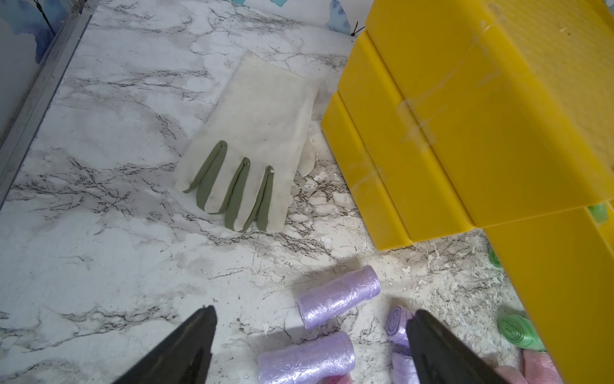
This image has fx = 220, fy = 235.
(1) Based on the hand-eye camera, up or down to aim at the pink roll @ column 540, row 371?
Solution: Down
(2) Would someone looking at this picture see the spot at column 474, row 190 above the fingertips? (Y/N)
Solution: Y
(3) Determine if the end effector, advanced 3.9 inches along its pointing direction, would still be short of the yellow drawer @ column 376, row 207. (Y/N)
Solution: Y
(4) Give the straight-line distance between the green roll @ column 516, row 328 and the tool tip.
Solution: 14.2 inches
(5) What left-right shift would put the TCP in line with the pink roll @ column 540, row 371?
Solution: Right 11.9 inches
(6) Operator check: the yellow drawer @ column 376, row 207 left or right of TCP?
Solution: Right
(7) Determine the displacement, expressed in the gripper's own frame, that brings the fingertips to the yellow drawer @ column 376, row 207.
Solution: Right 3.2 inches, down 1.8 inches and forward 6.8 inches
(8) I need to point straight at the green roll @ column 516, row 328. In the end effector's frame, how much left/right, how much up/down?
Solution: Right 11.0 inches and down 7.6 inches
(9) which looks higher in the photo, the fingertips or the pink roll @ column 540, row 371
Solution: The fingertips
